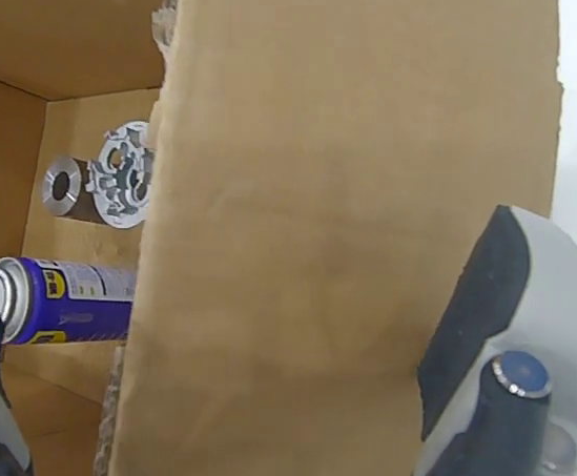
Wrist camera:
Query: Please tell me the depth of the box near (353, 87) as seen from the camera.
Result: Approx. 5.2 in.
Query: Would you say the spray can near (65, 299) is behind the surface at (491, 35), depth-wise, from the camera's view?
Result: Yes.
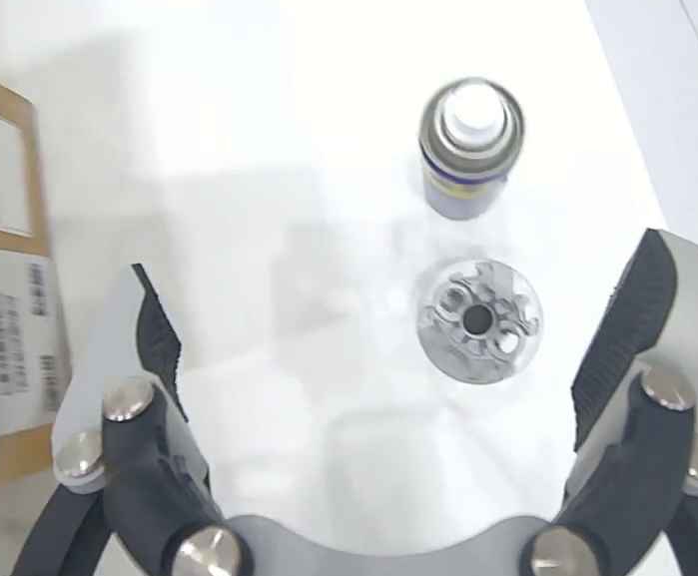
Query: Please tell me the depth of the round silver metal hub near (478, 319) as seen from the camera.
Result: Approx. 8.9 in.
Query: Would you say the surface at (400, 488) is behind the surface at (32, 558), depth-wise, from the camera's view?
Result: Yes.
